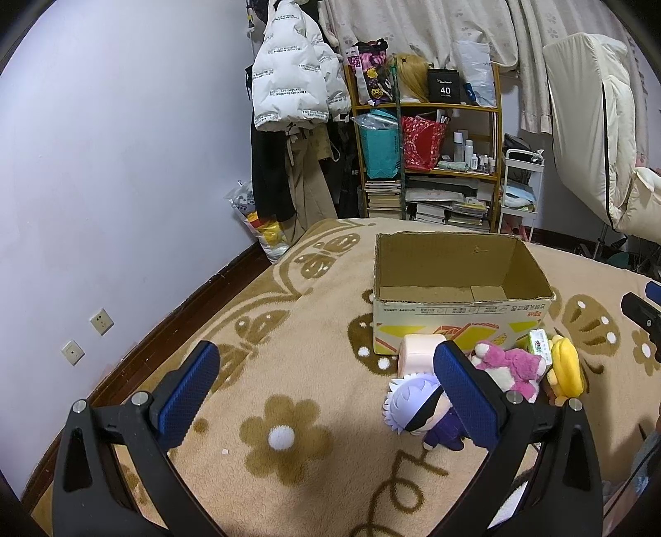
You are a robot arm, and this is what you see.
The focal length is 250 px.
Prompt: Which is further into the scene, point (419, 65) or point (435, 211)?
Response: Point (435, 211) is more distant.

Prompt: please estimate depth for point (291, 255)
Response: Point (291, 255) sits about 24.2 inches away.

Prompt: Compute the depth of point (254, 450) in camera coordinates.
Response: The camera is 9.5 inches from point (254, 450).

Prompt: How far does point (296, 134) lie from the point of view of this shot?
Response: It's about 40.6 inches away.

Prompt: Give the depth of point (487, 202) relative to the camera.
Response: Estimated at 41.7 inches.

